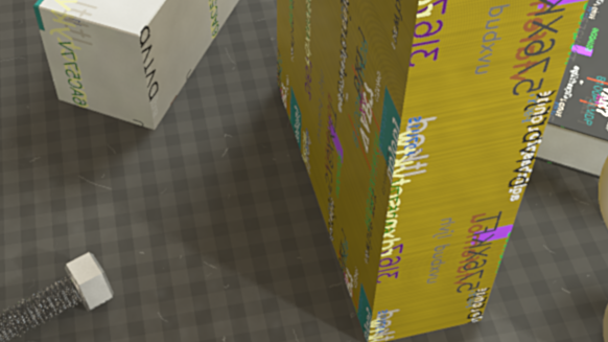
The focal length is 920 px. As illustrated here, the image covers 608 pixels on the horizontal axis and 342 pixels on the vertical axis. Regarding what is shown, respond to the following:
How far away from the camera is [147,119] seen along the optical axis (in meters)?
0.53

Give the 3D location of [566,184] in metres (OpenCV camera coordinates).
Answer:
(0.143, 0.007, 0.515)

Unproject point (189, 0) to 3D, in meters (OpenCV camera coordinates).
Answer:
(-0.065, -0.097, 0.527)

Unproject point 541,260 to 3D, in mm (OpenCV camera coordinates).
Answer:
(122, 46, 484)

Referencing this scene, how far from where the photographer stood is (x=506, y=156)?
1.169 feet

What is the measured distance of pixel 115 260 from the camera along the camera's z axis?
478 millimetres

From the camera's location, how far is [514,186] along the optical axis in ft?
1.23

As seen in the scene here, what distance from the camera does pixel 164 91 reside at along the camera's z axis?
53.2cm

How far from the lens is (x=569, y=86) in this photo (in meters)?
0.52

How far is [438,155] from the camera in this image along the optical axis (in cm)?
34.4

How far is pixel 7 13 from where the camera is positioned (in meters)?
0.60

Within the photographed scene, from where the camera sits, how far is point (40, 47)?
0.58m

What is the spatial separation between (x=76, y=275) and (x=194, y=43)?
0.17m
